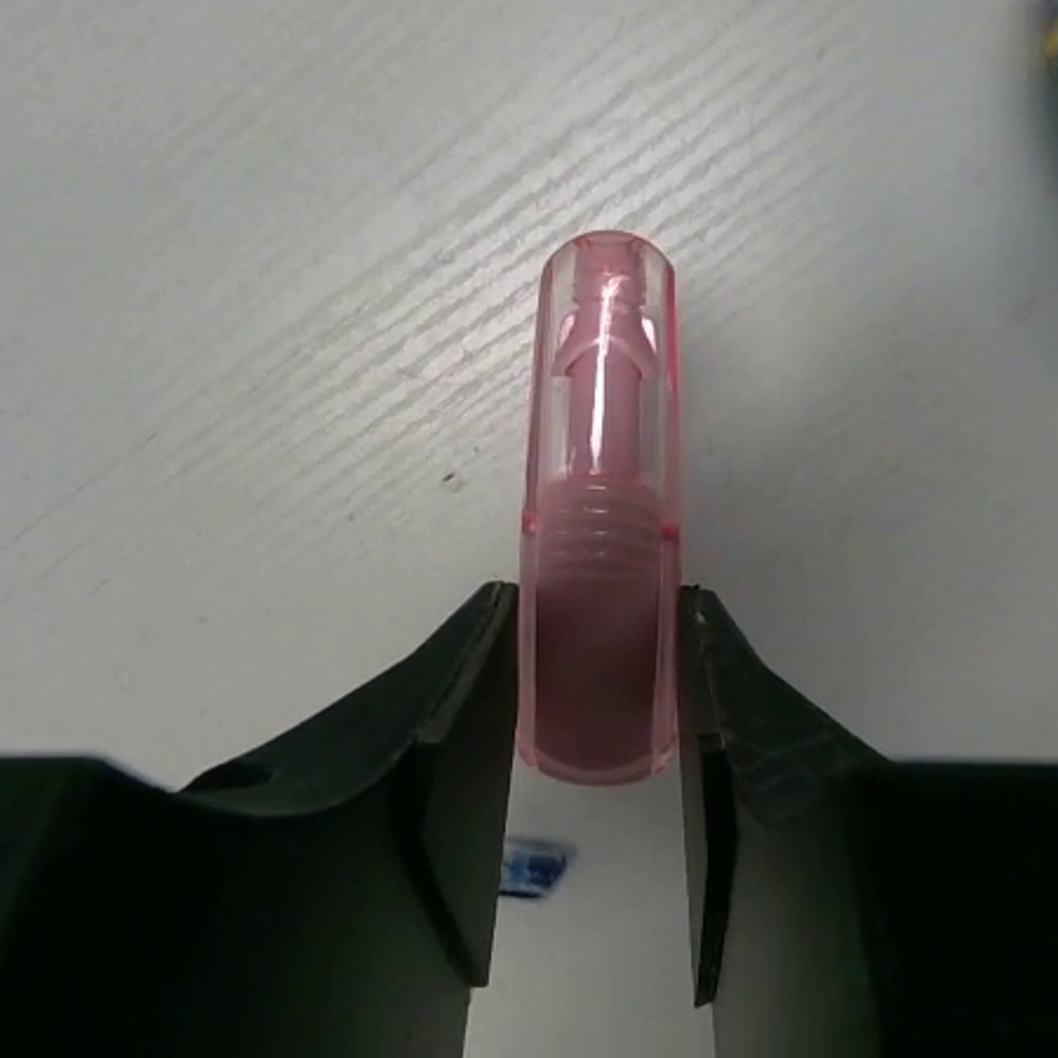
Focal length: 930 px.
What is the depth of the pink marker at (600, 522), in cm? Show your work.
Real span ≈ 8.6 cm
Edges: (596, 784), (605, 234)
Apparent span = √((605 − 596)² + (784 − 234)²) = 550 px
Distance = focal length × real span ÷ apparent span = 930 × 8.6 ÷ 550 = 14.5 cm
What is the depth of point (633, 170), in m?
0.194
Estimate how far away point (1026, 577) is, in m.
0.204
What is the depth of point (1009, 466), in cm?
20.1
